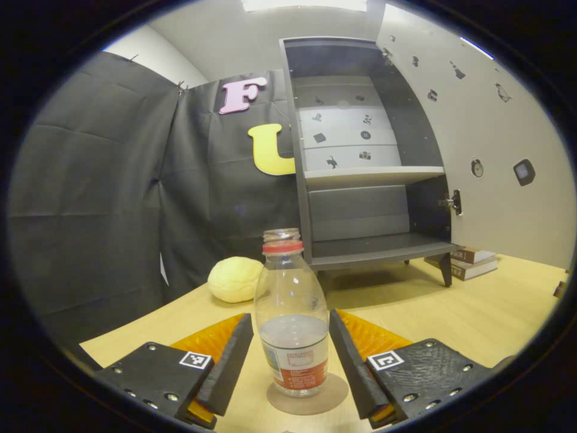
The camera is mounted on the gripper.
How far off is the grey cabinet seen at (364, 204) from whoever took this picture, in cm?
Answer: 62.6 cm
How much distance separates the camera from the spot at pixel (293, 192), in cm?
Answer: 80.3 cm
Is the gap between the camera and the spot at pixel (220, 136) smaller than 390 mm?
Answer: No
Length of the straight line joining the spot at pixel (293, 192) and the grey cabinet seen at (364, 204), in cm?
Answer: 30.7 cm
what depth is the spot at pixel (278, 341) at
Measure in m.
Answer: 0.107 m
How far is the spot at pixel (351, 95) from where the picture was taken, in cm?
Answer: 64.1 cm
